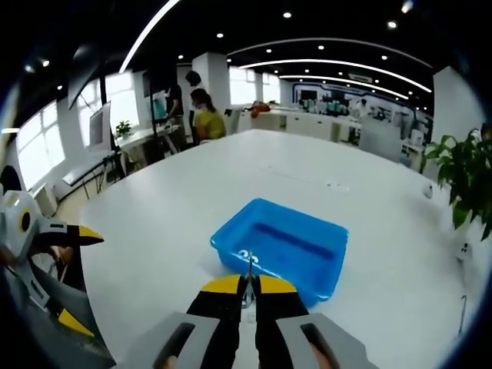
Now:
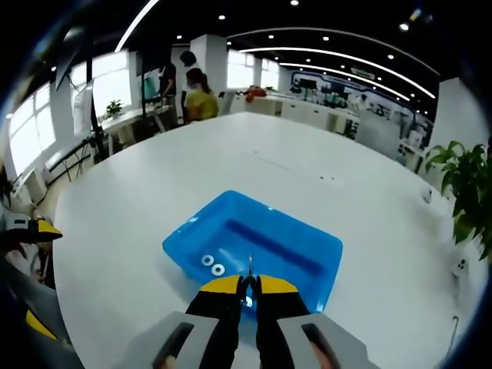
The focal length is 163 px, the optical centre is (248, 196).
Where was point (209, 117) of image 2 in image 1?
[218, 135]
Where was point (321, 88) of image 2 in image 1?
[322, 98]
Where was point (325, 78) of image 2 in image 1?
[325, 87]
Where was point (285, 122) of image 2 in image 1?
[292, 136]
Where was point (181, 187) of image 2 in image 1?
[209, 200]
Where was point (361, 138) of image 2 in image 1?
[365, 145]
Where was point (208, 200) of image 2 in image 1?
[236, 209]
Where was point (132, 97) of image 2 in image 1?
[139, 117]
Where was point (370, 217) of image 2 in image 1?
[373, 214]
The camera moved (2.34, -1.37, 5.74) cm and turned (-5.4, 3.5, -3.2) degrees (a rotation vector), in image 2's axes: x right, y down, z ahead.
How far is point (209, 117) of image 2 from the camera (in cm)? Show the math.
Same point in image 1: (218, 135)
Lens distortion: too large to triangulate
Depth ≈ 161.1 cm
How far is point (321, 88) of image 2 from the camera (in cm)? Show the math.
Same point in image 1: (322, 98)
Lens distortion: too large to triangulate
Depth ≈ 424.3 cm
